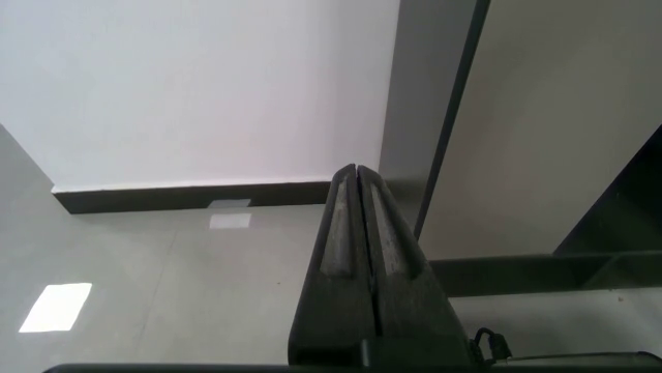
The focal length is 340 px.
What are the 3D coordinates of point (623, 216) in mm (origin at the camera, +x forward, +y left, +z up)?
(560, -490, -40)

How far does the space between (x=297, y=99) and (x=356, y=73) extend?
10.8cm

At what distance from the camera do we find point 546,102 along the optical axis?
0.997ft

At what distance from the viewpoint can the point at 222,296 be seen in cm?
60.6

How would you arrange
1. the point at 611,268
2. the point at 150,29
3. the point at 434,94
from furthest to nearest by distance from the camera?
1. the point at 611,268
2. the point at 150,29
3. the point at 434,94

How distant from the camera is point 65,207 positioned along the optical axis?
2.335 feet

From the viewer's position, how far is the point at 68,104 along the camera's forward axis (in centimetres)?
54.9

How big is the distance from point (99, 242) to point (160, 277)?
0.17 meters

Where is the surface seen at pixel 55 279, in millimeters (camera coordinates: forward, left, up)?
(627, 512, -163)

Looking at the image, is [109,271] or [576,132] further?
[109,271]

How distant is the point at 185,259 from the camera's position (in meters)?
0.66

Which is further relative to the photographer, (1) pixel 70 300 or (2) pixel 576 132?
(1) pixel 70 300

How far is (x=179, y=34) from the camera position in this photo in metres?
0.48

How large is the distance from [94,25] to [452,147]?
19.79 inches

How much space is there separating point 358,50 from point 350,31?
32 millimetres

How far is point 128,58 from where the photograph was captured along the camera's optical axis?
1.647 feet

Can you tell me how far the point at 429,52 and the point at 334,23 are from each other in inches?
7.80

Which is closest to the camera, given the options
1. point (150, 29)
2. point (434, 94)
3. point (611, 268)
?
point (434, 94)

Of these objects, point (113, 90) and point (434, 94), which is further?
point (113, 90)

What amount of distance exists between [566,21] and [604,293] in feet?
1.96

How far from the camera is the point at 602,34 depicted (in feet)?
0.86

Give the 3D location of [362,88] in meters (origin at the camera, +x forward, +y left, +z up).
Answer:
(0.572, -0.055, 0.174)

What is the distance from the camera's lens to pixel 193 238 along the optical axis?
0.69 m
